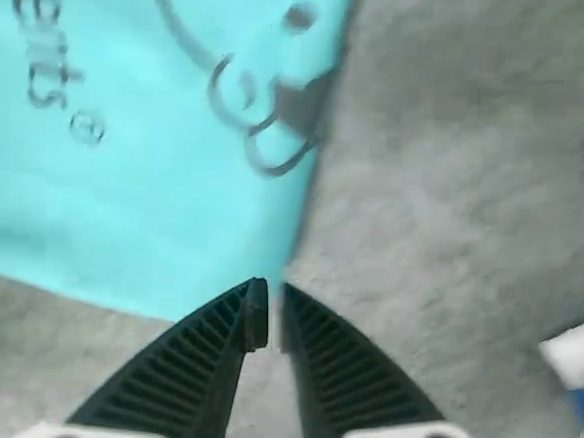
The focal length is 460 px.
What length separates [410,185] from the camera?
0.19m

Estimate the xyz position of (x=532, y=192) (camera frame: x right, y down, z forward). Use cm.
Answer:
(10.0, -1.1, 18.9)

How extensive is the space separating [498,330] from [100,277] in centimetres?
18.9

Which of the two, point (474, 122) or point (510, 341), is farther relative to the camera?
point (510, 341)

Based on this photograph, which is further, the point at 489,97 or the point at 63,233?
the point at 63,233

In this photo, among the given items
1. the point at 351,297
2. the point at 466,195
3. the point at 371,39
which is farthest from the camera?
the point at 351,297

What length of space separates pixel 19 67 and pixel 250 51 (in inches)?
3.48

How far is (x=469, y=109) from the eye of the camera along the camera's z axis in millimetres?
177

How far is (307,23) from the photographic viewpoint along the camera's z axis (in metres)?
0.17

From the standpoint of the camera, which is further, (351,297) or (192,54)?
(351,297)

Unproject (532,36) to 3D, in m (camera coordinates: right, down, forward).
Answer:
(0.088, -0.067, 0.166)

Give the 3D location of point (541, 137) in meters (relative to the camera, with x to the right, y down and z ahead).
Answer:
(0.099, -0.032, 0.180)

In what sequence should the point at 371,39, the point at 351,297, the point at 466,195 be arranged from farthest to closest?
the point at 351,297 > the point at 466,195 > the point at 371,39

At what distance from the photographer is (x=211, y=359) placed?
98 millimetres

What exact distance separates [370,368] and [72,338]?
0.18 m

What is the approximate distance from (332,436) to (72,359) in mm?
197

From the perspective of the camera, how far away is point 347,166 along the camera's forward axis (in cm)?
18.7

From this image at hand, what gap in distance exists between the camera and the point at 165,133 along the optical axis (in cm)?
18.4

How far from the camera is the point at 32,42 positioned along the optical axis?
172 millimetres

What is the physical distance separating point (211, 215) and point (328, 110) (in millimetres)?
67

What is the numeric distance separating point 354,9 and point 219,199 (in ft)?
0.30

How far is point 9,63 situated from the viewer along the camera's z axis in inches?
6.89

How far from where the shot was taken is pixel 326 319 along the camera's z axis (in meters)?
0.11
